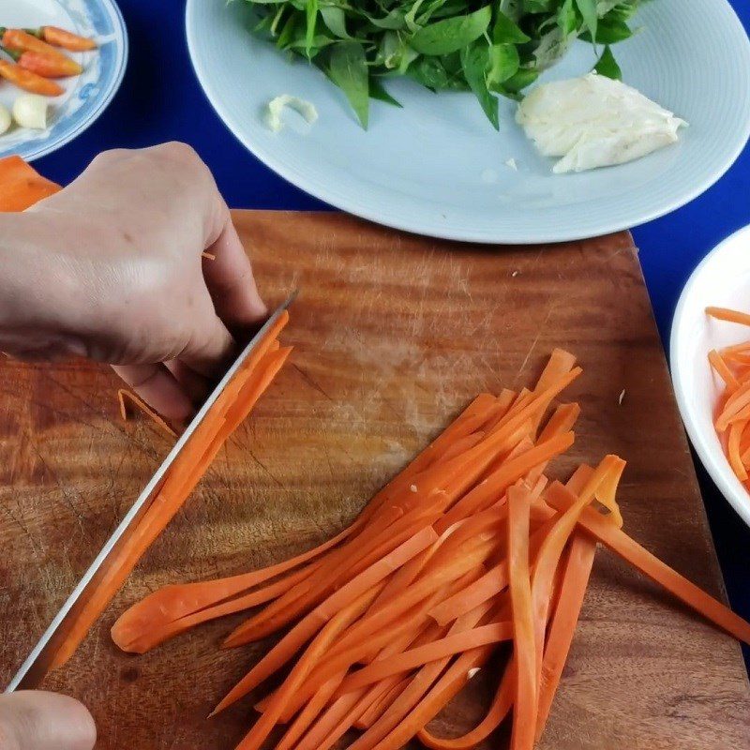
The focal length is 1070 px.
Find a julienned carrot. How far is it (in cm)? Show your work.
Position in the image: (175, 485)
Edge pixels: (54, 665), (288, 316)
Size in pixels = √((288 - 54)² + (665 - 316)²) = 420 px
Actual size ≈ 16.0 cm
Depth = focal length × actual size / size in pixels = 1070 × 16.0 / 420 = 40.8 cm
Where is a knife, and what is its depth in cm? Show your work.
Position in the image: (120, 535)
Edge pixels: (13, 690), (294, 291)
Size in pixels = √((294 - 13)² + (690 - 291)²) = 488 px
Actual size ≈ 17.0 cm
Depth = focal length × actual size / size in pixels = 1070 × 17.0 / 488 = 37.3 cm
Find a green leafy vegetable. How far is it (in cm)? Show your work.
Position in the image: (478, 80)
Edge pixels: (471, 44), (496, 129)
Size in pixels = √((496 - 471)² + (129 - 44)²) = 89 px
Actual size ≈ 4.3 cm
Depth = focal length × actual size / size in pixels = 1070 × 4.3 / 89 = 51.7 cm
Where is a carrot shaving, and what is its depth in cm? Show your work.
Position in the image: (143, 410)
Edge pixels: (117, 393), (178, 436)
Size in pixels = √((178 - 117)² + (436 - 393)²) = 75 px
Actual size ≈ 3.0 cm
Depth = focal length × actual size / size in pixels = 1070 × 3.0 / 75 = 42.8 cm
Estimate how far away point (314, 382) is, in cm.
45.1
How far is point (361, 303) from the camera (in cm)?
46.8
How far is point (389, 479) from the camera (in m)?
0.433
